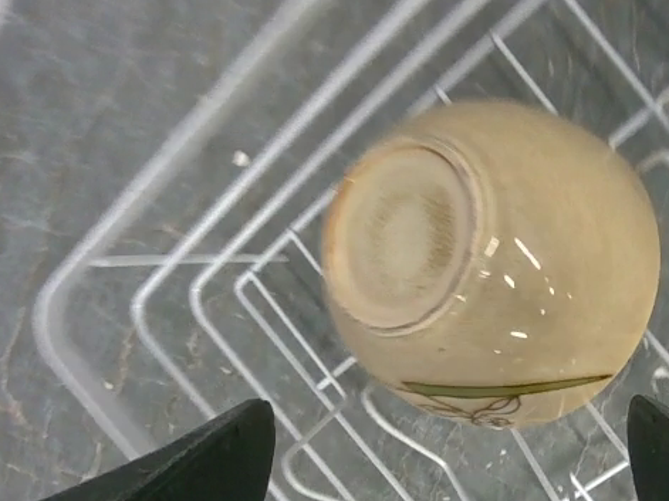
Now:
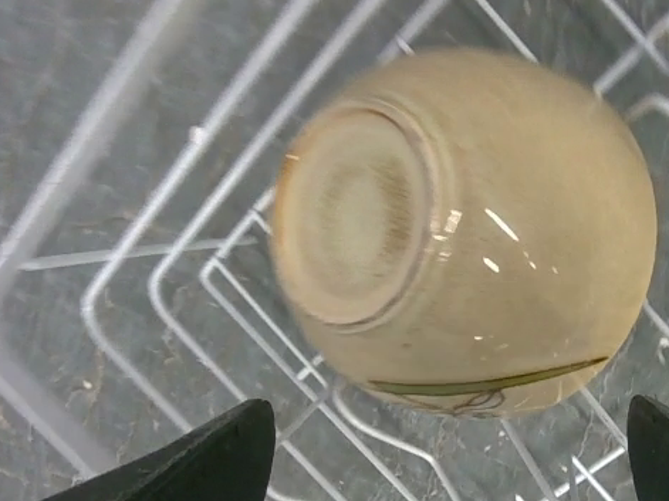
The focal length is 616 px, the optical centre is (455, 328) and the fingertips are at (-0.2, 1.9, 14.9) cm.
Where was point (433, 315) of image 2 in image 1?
[467, 325]
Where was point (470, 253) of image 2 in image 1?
[505, 273]
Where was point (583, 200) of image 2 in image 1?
[600, 235]
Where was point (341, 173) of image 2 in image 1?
[392, 199]
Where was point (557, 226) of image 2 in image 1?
[577, 256]
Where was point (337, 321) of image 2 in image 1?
[380, 325]
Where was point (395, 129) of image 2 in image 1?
[445, 164]
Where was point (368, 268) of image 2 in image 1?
[412, 281]
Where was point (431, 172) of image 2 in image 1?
[475, 202]
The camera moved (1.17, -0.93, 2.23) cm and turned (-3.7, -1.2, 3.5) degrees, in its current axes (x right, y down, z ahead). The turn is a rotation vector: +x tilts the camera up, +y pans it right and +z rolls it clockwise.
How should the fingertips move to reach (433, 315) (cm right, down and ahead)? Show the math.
Same point in image 1: (467, 325)
Lens distortion: small
Corrected for the turn = (467, 325) rotated by (3.7, 1.2, -3.5) degrees = (479, 284)
Disparity in x = 479 − 433 = 46 px
Pixels from centre = 479 − 455 = 24 px
Depth = (focal length × move right − pixels from centre × move ahead) / disparity = (616 × 1.17 − 24 × 2.23) / 46 = (720.72 − 53.52) / 46 = 667.2 / 46 = 14.5 cm
Right of the camera = (x − centre x) × depth / focal length = (433 − 455) × 14.5 / 616 = -0.5 cm
Down from the camera = (y − centre y) × depth / focal length = (315 − 328) × 14.5 / 616 = -0.3 cm
From the fingertips = (right, down, depth) − fingertips = (-0.5, -0.3, 14.5) − (-0.2, 1.9, 14.9) = (-0.3, -2.2, -0.4) cm
Between the fingers? maybe
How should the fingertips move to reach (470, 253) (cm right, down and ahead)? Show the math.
Same point in image 1: (505, 273)
Lens distortion: small
Corrected for the turn = (505, 273) rotated by (3.7, 1.2, -3.5) degrees = (514, 229)
Disparity in x = 514 − 470 = 44 px
Pixels from centre = 514 − 455 = 59 px
Depth = (focal length × move right − pixels from centre × move ahead) / disparity = (616 × 1.17 − 59 × 2.23) / 44 = (720.72 − 131.57) / 44 = 589.15 / 44 = 13.4 cm
Right of the camera = (x − centre x) × depth / focal length = (470 − 455) × 13.4 / 616 = 0.3 cm
Down from the camera = (y − centre y) × depth / focal length = (253 − 328) × 13.4 / 616 = -1.6 cm
From the fingertips = (right, down, depth) − fingertips = (0.3, -1.6, 13.4) − (-0.2, 1.9, 14.9) = (0.5, -3.5, -1.5) cm
Between the fingers? no
